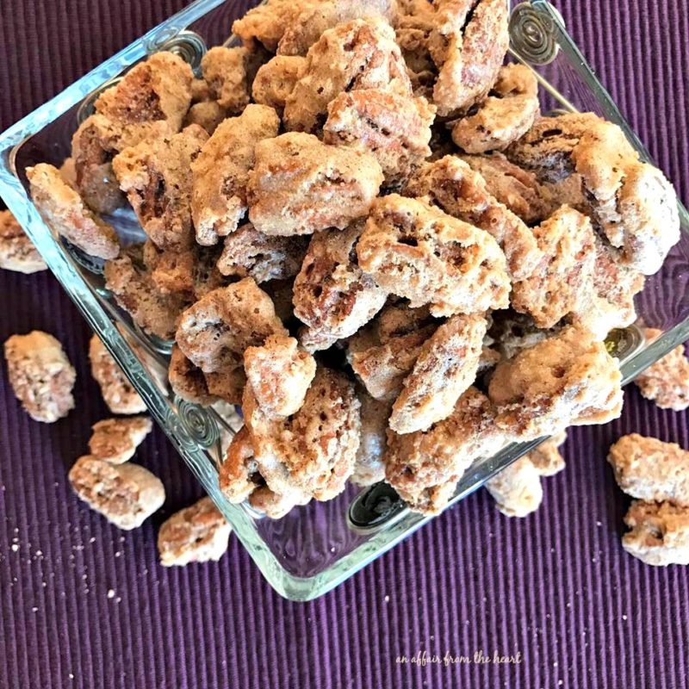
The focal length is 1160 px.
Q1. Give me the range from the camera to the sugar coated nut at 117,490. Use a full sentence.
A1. The camera's distance to the sugar coated nut at 117,490 comes out to 36.2 cm.

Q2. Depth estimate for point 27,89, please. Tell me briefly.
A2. Point 27,89 has a depth from the camera of 36.2 cm.

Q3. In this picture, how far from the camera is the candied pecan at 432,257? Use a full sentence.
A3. The estimated depth of the candied pecan at 432,257 from the camera is 25.4 cm.

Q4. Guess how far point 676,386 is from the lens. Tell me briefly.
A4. In camera coordinates, point 676,386 has a depth of 37.5 cm.

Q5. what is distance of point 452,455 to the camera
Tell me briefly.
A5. From the lens, point 452,455 is about 28.3 cm away.

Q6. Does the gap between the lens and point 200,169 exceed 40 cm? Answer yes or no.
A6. no

